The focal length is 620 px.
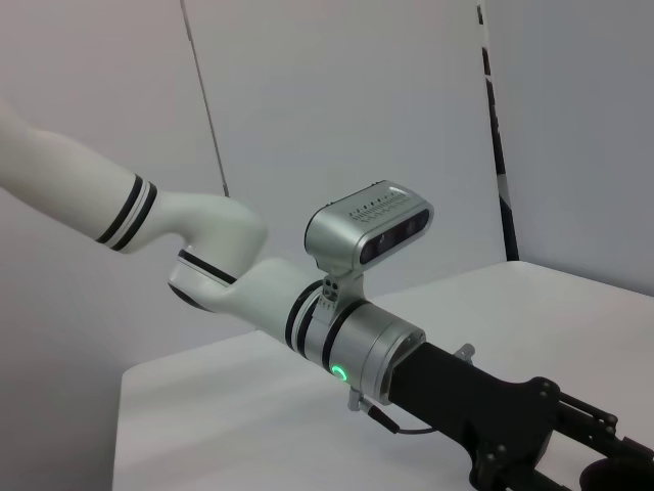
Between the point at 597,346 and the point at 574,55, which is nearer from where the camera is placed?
the point at 597,346

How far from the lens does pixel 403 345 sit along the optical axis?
416 millimetres

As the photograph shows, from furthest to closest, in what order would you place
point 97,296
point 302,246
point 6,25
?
point 302,246 → point 97,296 → point 6,25

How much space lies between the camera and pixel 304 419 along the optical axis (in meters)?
0.57

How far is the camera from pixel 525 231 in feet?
3.07

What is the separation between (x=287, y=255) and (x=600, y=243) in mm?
404

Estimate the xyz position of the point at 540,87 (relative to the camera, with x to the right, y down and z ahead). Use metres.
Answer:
(0.268, -0.208, 0.811)

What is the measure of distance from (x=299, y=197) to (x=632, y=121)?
40.8cm

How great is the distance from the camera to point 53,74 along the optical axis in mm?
710

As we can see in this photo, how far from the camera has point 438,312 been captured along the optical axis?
0.79 m

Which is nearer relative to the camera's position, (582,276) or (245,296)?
(245,296)

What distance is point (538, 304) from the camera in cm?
75.4

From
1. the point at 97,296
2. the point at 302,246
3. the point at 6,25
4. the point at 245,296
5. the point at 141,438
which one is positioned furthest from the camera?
the point at 302,246

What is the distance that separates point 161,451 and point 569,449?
0.35 m

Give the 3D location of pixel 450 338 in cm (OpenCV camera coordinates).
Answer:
(13.1, 10.3, 70.0)

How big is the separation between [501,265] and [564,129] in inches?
9.43

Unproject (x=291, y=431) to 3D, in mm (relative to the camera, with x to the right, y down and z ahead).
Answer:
(-38, 165, 558)

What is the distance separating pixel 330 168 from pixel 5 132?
1.525 feet

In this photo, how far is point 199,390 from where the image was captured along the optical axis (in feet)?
2.25

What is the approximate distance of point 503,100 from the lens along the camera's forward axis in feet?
2.94

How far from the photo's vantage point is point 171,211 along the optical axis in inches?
19.60

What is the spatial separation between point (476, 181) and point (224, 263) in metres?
0.52

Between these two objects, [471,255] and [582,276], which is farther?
[471,255]
